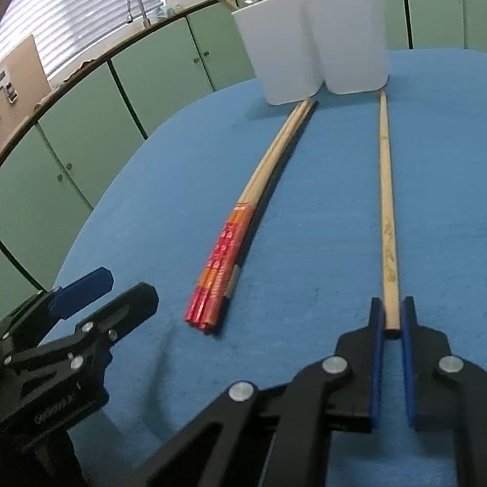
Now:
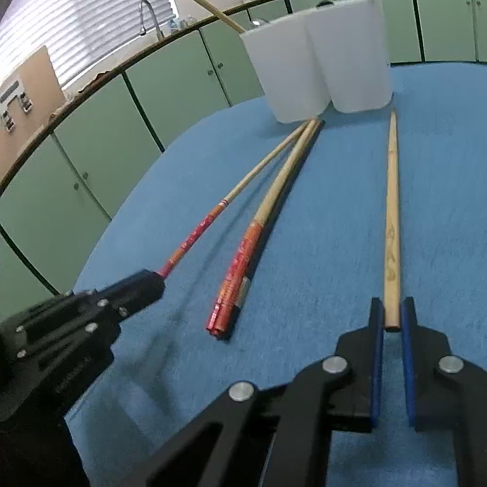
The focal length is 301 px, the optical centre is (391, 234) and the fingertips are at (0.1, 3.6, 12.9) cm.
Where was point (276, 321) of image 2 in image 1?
[271, 315]
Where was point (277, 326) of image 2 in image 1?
[272, 320]
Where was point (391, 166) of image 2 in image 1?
[385, 154]
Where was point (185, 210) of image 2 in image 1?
[171, 195]
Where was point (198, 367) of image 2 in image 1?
[187, 363]
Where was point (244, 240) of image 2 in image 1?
[233, 224]
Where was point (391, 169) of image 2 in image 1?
[384, 157]
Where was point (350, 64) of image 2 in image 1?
[346, 43]
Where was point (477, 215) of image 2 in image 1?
[478, 203]
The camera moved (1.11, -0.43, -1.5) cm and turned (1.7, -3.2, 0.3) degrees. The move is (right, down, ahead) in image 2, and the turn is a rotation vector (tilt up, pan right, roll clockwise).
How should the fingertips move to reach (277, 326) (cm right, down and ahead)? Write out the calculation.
In image 1: (272, 320)
Lens distortion: too large to triangulate
Depth ~ 14.9 cm
Right of the camera ~ -6.2 cm
Down from the camera ~ 4.9 cm
From the fingertips = (right, down, depth) - fingertips = (-6.2, 4.9, 14.9) - (0.1, 3.6, 12.9) = (-6.3, 1.3, 2.0) cm
Would the fingertips close on that exact spot? no
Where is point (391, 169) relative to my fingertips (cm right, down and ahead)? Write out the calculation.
In image 1: (384, 157)
Lens distortion: small
With the camera's turn undone = (384, 157) rotated by (-1.7, 3.2, -0.3) degrees = (400, 166)
Disparity in x = 400 - 391 = 9 px, too small to triangulate
Depth ~ 20.2 cm
Right of the camera = (x - centre x) * depth / focal length = (391 - 391) * 20.2 / 301 = 0.0 cm
Down from the camera = (y - centre y) * depth / focal length = (169 - 234) * 20.2 / 301 = -4.4 cm
From the fingertips = (right, down, depth) - fingertips = (0.0, -4.4, 20.2) - (0.1, 3.6, 12.9) = (-0.1, -8.0, 7.3) cm
Would the fingertips close on that exact spot? no
